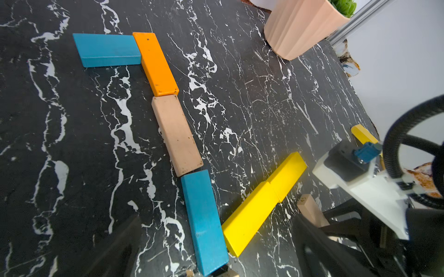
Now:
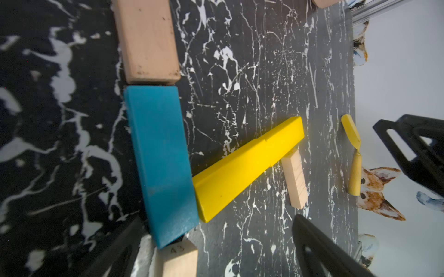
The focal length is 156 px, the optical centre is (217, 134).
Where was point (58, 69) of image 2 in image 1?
[148, 182]
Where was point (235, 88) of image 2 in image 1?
[239, 151]
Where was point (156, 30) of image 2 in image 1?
[186, 145]
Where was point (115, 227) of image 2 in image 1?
[185, 265]
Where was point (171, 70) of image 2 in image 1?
[197, 162]
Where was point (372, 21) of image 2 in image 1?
[350, 37]
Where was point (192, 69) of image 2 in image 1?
[208, 152]
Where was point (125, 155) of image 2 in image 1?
[183, 218]
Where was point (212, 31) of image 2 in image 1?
[215, 123]
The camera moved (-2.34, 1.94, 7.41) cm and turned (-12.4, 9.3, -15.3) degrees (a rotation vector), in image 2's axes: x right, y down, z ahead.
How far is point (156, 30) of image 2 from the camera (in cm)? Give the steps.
Same point in image 1: (186, 145)
Lens distortion: small, but non-square pixels can throw off triangulation
Estimated depth ≈ 9.2 cm
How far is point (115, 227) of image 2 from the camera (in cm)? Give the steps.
Same point in image 1: (185, 265)
Lens distortion: small, but non-square pixels can throw off triangulation
Estimated depth ≈ 9.0 cm
